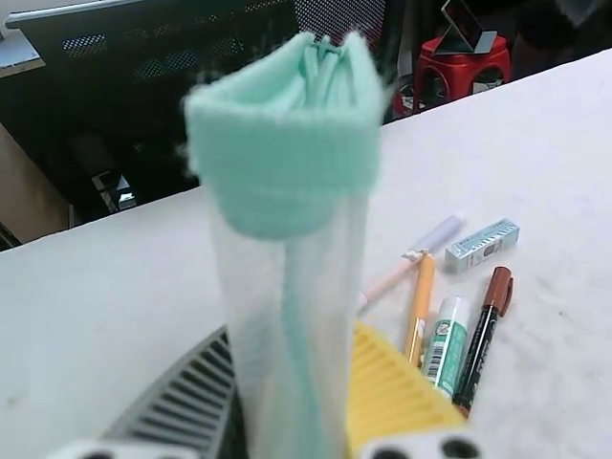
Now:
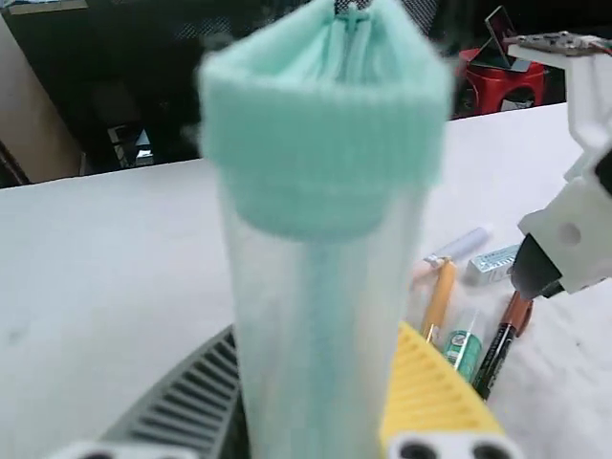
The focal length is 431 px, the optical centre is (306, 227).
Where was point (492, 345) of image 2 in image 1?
[477, 329]
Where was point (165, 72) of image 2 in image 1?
[132, 115]
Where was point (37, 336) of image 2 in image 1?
[40, 393]
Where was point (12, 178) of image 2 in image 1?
[3, 242]
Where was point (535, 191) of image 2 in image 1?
[502, 172]
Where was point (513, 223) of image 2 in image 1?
[485, 206]
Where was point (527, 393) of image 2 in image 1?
[516, 370]
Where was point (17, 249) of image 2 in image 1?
[11, 311]
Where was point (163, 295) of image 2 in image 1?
[157, 333]
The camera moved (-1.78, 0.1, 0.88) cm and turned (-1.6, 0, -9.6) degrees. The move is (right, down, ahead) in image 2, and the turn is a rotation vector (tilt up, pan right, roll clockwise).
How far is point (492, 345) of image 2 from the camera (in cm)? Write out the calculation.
In image 1: (477, 329)
Lens distortion: small
With the camera's turn undone = (477, 329) rotated by (1.6, 0, 9.6) degrees = (458, 343)
Parallax in x = 458 - 492 = -34 px
Pixels from centre = 458 - 306 = 152 px
Depth = (focal length * move right - pixels from centre * move ahead) / parallax = (431 * (-1.78) - 152 * 0.88) / (-34) = (-767.18 - 133.76) / (-34) = -900.94 / (-34) = 26.5 cm
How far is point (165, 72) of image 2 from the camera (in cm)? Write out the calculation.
In image 1: (132, 115)
Lens distortion: small
With the camera's turn undone = (132, 115) rotated by (1.6, 0, 9.6) degrees = (153, 74)
Parallax in x = 153 - 165 = -12 px
Pixels from centre = 153 - 306 = -153 px
Depth = (focal length * move right - pixels from centre * move ahead) / parallax = (431 * (-1.78) - (-153) * 0.88) / (-12) = (-767.18 - (-134.64)) / (-12) = -632.54 / (-12) = 52.7 cm
